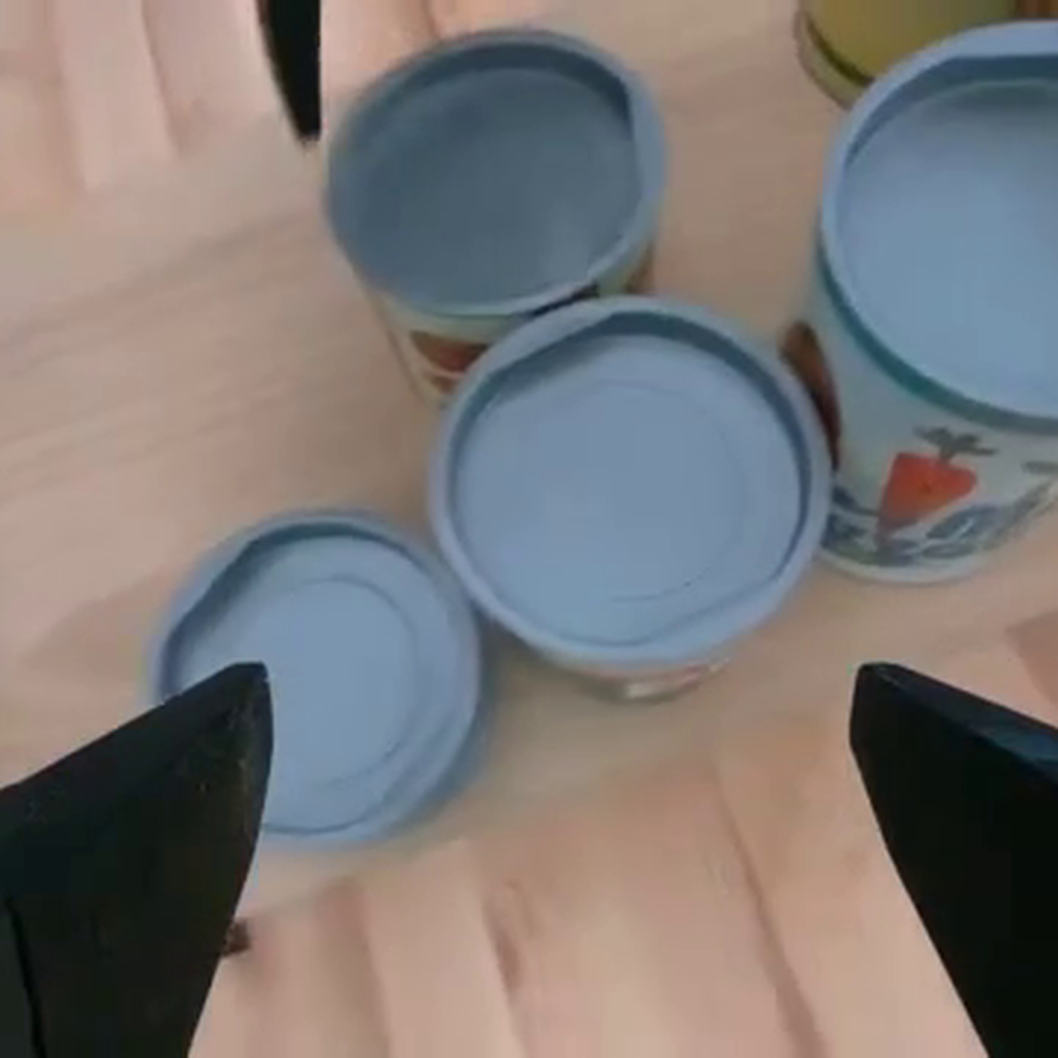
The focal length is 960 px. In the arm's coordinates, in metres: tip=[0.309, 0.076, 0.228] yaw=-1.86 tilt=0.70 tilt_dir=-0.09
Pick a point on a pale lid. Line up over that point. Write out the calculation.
Pale lid: pixel (627, 483)
Spot straight below the gripper: (611, 769)
Gap right in the picture ≈ 0.007 m
Gap up in the picture ≈ 0.043 m
Picture right, in the arm's axes = (cos(yaw), sin(yaw)) = (cos(-1.86), sin(-1.86)) = (-0.285, -0.958)
Picture up, in the arm's axes = (-sin(yaw), cos(yaw)) = (0.958, -0.285)
Move = gap right × picture right + gap up × picture up = 0.007 × (-0.285, -0.958) + 0.043 × (0.958, -0.285) = (0.039, -0.019) m
New position = tip + move = (0.309, 0.076) + (0.039, -0.019) = (0.348, 0.057) m
Length of the move = √(0.039² + (-0.019)²) = 0.043 m
Lined up before the move (within 0.02 m)? 0.043 ≥ 0.02, so no
